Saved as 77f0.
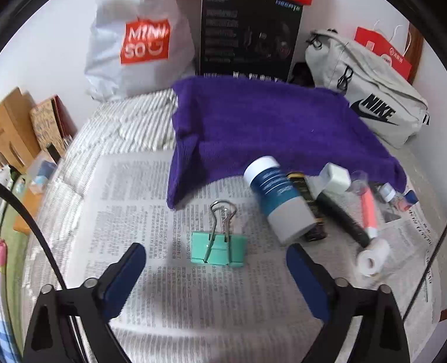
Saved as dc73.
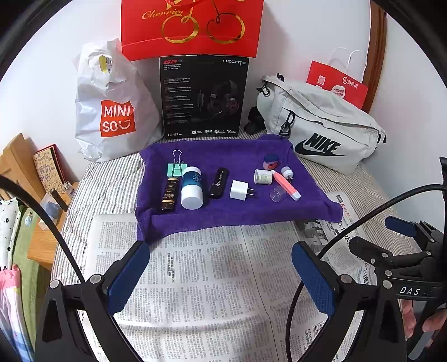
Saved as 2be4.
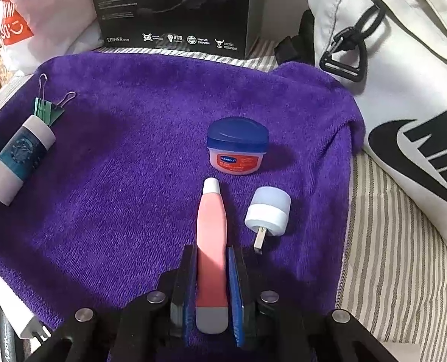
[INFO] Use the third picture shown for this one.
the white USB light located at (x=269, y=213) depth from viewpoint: 118 millimetres
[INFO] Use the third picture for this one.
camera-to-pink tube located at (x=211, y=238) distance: 120 millimetres
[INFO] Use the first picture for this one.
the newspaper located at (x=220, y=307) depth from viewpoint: 107 millimetres
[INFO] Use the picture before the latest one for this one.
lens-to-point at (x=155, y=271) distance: 219 millimetres
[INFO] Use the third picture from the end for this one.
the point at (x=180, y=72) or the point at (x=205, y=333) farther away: the point at (x=180, y=72)
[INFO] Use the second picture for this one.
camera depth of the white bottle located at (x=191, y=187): 281 millimetres
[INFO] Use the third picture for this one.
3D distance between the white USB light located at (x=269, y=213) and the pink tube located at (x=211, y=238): 33 millimetres
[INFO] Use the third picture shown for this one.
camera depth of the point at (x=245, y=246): 129 millimetres
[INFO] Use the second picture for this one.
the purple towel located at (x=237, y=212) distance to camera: 259 millimetres
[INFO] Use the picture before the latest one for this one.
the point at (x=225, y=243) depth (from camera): 260 millimetres
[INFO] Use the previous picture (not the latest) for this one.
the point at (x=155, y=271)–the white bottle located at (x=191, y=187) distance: 146 millimetres
